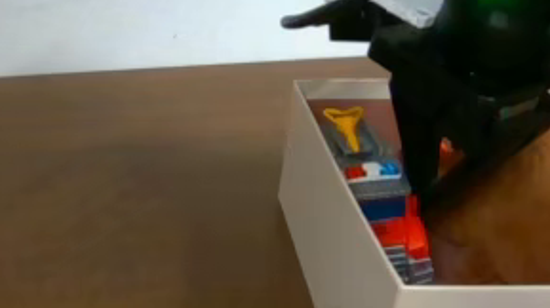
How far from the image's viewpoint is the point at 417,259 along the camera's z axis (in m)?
0.331

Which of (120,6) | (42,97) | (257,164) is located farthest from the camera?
(120,6)

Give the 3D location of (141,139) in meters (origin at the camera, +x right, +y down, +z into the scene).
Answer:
(-0.110, -0.012, 0.498)

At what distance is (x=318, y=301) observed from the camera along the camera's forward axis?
0.347 meters

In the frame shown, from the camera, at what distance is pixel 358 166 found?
0.347m

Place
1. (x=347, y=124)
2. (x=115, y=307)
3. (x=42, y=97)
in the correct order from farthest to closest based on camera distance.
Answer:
(x=42, y=97) > (x=347, y=124) > (x=115, y=307)

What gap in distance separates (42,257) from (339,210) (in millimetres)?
184

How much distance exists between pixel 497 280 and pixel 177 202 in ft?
0.665

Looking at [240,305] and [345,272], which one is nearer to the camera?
[345,272]

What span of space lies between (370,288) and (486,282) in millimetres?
117

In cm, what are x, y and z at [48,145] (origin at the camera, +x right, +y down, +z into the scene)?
(-18.2, -0.7, 47.5)

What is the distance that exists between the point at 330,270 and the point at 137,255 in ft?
0.404

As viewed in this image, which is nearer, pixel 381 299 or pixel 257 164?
pixel 381 299

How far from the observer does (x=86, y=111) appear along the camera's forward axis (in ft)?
1.741

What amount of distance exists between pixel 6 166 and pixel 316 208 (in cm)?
24.4

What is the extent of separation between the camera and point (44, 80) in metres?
0.576

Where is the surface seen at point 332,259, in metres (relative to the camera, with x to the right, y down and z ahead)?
(0.027, 0.053, 0.320)

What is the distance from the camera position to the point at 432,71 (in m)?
0.277

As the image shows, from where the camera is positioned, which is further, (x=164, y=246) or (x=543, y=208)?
(x=164, y=246)

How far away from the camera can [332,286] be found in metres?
0.321

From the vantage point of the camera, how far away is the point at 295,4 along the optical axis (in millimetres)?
650

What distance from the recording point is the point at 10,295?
1.086 feet

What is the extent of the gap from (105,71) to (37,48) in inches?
2.82
